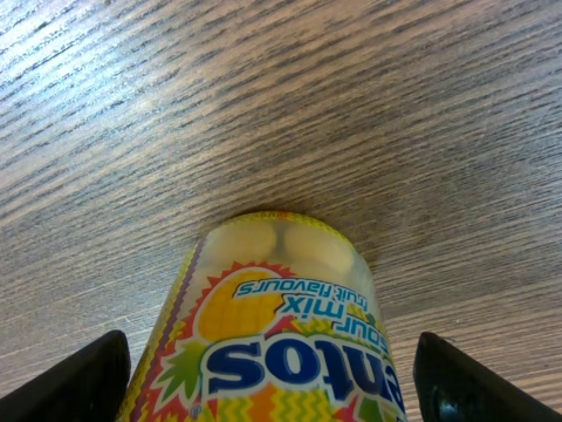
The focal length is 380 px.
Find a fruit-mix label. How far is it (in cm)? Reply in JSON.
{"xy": [273, 353], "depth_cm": 6.5}
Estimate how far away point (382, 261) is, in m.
0.113
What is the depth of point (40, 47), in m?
0.088
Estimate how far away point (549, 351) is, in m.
0.126
